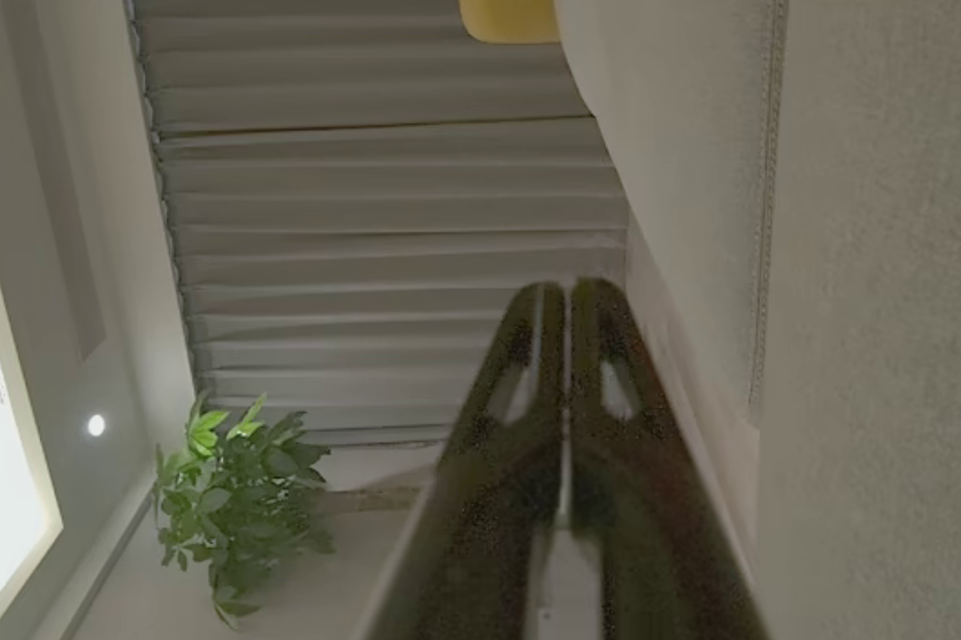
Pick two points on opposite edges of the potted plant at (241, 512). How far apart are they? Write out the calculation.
Actual span ≈ 68.5 cm
Opposite edges: (236, 421), (247, 612)
Span in pixels = √((247 − 236)² + (612 − 421)²) = 191 px
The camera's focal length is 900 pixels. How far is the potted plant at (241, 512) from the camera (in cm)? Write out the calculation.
Depth = focal length × actual span / span in pixels = 900 × 68.5 / 191 = 322.8 cm
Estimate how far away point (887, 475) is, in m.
0.271
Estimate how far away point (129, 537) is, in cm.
344.6
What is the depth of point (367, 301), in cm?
393.5
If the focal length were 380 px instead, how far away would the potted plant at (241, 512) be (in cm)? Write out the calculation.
Depth = focal length × actual span / span in pixels = 380 × 68.5 / 191 = 136.3 cm
